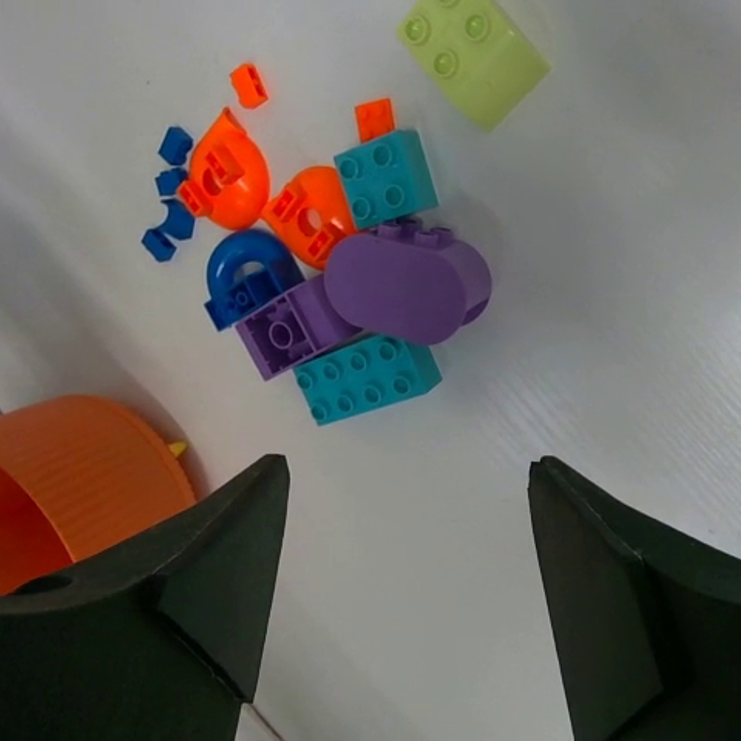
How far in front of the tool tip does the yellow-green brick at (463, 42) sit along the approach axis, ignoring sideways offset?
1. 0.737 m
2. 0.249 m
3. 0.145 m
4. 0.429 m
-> 3
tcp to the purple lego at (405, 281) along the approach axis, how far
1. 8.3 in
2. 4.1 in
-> 2
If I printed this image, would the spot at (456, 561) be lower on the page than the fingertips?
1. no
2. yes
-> 2
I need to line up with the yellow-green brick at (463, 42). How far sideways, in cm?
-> Right: 2.0 cm
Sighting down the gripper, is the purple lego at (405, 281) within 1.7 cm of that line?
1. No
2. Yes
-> 1
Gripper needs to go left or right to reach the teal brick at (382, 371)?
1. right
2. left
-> 2
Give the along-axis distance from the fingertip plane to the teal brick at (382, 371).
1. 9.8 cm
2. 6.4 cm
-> 1
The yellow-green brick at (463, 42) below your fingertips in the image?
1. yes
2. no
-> 2
